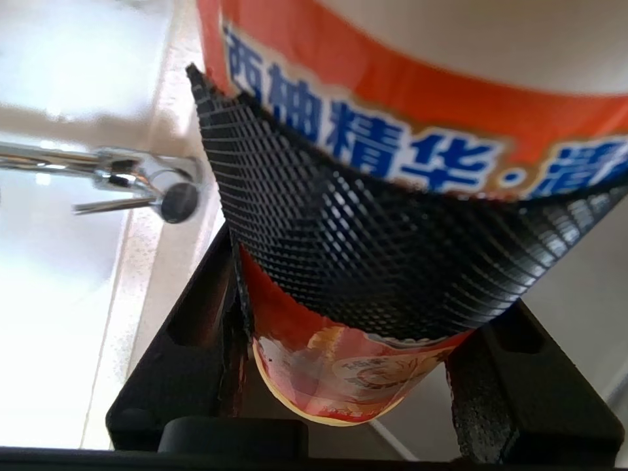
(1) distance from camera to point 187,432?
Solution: I'd say 7 centimetres.
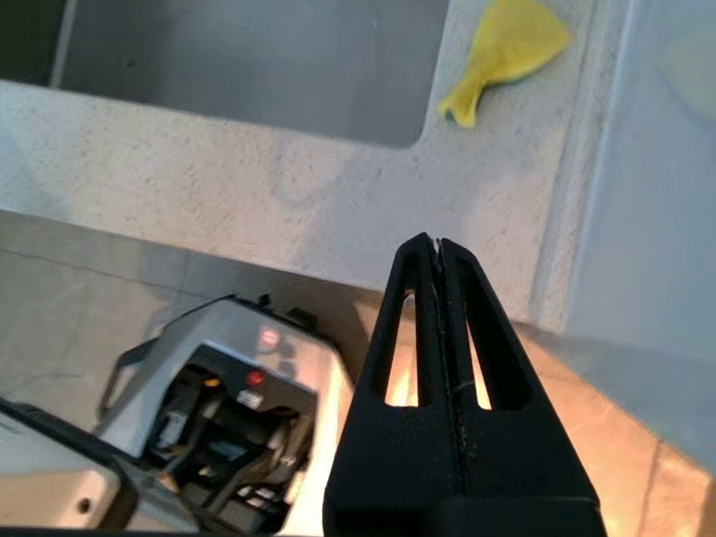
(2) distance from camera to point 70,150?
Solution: I'd say 38 centimetres.
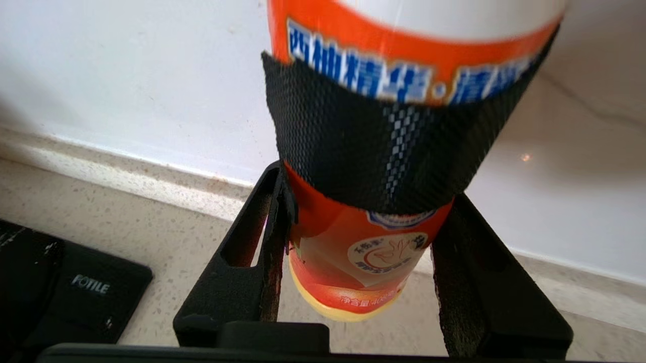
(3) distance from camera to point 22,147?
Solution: I'd say 29 centimetres.
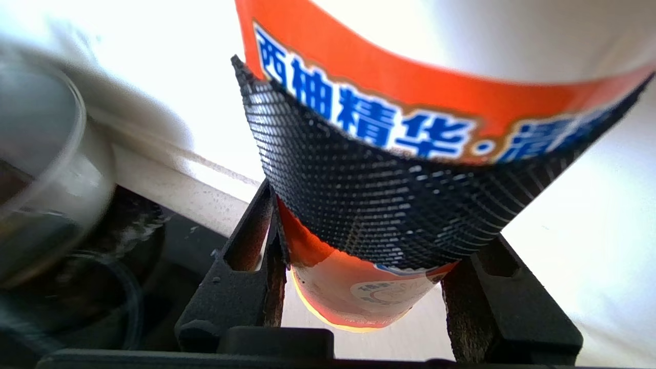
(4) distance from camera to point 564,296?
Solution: I'd say 31 centimetres.
